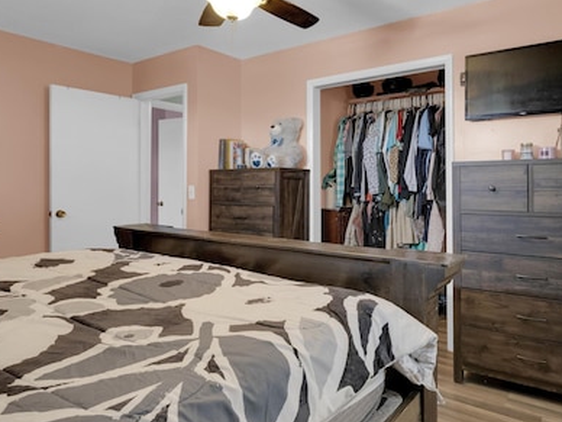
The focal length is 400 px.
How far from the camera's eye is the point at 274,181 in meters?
3.19

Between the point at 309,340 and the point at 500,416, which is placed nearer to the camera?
the point at 309,340

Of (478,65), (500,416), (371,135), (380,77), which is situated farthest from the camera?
(371,135)

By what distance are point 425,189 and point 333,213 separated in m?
0.94

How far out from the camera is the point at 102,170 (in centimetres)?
394

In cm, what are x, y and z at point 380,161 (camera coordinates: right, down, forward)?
(90, -44, 350)

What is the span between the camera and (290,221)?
3303 mm

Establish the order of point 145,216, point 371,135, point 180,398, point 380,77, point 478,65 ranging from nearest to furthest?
point 180,398
point 478,65
point 380,77
point 371,135
point 145,216

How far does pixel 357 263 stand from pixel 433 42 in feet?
6.58

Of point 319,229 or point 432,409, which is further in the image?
point 319,229

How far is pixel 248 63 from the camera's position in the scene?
3863mm

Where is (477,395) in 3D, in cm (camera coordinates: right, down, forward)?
(109, 102, 214)

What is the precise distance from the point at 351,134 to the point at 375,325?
113 inches

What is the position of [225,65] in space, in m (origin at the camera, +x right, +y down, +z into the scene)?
(-0.48, -1.34, 3.80)

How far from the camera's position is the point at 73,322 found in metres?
1.15

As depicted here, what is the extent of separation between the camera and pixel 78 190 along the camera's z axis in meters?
3.82

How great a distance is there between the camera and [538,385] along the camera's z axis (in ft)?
6.49

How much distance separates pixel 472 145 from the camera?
8.22ft

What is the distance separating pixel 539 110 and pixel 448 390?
1.72 m

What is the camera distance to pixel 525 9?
7.35 feet

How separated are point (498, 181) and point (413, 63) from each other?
1.17 m

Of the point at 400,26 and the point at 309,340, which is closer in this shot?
the point at 309,340

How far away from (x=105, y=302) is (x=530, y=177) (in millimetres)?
1982
